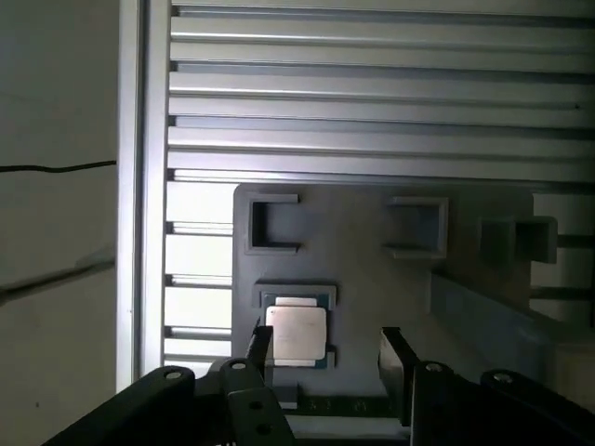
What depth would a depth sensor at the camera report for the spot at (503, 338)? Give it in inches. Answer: 6.2 inches
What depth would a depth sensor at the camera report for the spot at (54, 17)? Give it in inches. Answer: 43.0 inches
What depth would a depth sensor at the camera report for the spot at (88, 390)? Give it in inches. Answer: 44.9 inches
